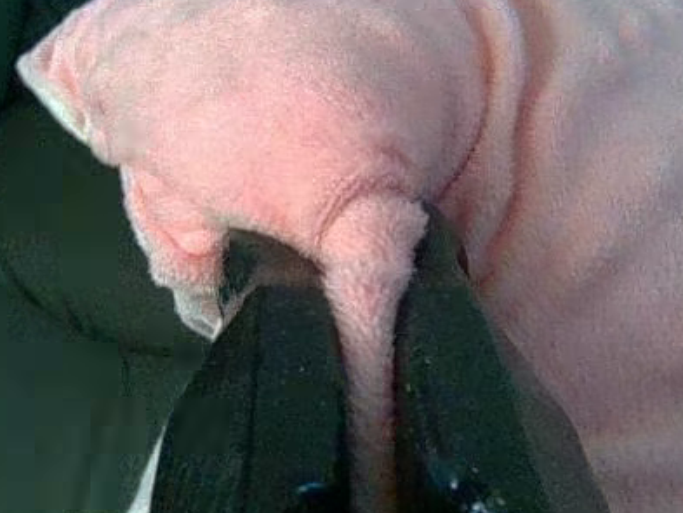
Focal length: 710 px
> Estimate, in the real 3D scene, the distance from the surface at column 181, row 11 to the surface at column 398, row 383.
3.0 inches
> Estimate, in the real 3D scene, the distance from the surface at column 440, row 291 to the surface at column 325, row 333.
0.5 inches
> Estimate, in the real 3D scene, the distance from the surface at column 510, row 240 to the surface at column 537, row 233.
0.2 inches
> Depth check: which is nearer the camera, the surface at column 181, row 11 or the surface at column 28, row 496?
The surface at column 181, row 11
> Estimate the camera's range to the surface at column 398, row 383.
2.7 inches
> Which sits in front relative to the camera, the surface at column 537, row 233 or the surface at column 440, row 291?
The surface at column 440, row 291
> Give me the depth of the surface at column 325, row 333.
2.7 inches
